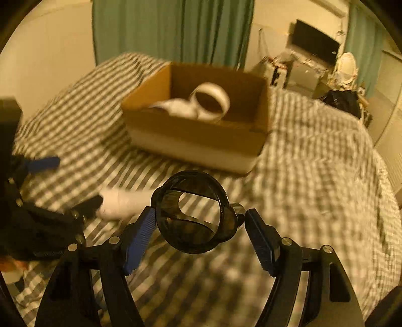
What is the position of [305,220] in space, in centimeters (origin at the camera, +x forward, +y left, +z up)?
(14.6, -12.3, -6.1)

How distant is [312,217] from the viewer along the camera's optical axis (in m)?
0.145

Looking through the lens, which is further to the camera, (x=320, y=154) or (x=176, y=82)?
(x=176, y=82)

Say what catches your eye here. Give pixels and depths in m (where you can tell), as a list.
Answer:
- dark ring-shaped holder (193,211)
- black bag (343,101)
- box (195,136): 0.202 m
- bottle (123,203): 0.182 m

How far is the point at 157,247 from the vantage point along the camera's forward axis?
0.501 ft

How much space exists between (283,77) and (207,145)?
1839 millimetres

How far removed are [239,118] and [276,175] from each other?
0.553 feet

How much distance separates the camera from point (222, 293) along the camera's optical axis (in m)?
0.098

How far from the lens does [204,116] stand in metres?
0.320

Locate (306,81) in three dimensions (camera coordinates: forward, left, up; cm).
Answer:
(134.6, -129.1, 107.7)

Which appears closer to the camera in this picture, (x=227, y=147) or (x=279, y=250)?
(x=279, y=250)

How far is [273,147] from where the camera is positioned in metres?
0.289

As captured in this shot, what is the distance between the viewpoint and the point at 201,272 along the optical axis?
0.121 metres

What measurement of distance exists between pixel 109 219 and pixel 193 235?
14.0 centimetres

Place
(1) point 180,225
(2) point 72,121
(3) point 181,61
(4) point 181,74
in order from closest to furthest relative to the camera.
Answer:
1. (1) point 180,225
2. (2) point 72,121
3. (4) point 181,74
4. (3) point 181,61

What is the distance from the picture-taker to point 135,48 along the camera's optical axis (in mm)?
910

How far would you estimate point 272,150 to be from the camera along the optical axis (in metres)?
0.284

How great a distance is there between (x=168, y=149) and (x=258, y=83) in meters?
0.233
